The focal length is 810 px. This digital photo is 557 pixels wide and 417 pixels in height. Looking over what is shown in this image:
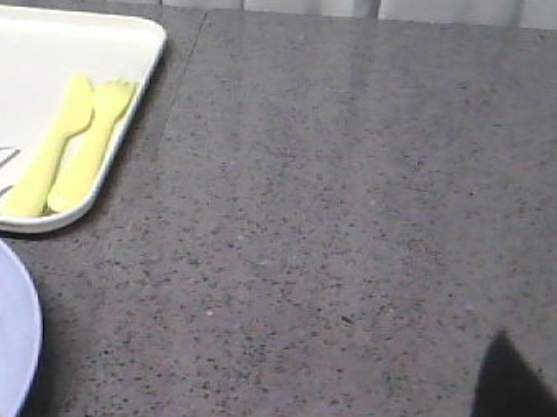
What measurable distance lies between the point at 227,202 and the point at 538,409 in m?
0.371

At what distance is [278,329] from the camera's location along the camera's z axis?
0.389m

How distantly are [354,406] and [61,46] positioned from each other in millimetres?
378

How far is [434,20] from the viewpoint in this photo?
0.683 m

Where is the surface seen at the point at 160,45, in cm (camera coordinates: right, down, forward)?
(-8.7, -12.0, 59.0)

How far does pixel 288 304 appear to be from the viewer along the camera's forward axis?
40.3 cm

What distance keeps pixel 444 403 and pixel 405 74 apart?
11.97 inches

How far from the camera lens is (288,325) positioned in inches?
15.41

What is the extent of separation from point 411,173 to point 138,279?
187 millimetres

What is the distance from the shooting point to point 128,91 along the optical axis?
1.764ft

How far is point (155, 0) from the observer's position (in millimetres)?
692

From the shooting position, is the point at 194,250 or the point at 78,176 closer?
the point at 194,250

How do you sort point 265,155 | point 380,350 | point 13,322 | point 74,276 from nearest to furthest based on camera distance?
point 13,322 < point 380,350 < point 74,276 < point 265,155

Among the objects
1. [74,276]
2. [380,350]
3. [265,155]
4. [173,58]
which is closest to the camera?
[380,350]

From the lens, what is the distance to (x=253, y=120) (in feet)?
1.774

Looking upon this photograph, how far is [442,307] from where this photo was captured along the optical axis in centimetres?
40.8

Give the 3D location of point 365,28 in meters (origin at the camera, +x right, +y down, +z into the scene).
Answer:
(0.070, -0.145, 0.663)

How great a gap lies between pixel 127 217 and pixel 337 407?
167 mm

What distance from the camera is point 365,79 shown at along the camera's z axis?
23.42 inches

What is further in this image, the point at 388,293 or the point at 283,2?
the point at 283,2

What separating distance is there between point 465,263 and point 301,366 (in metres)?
0.118

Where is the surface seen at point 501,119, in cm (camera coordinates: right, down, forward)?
(14.9, -6.0, 56.0)

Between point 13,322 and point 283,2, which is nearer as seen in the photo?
point 13,322
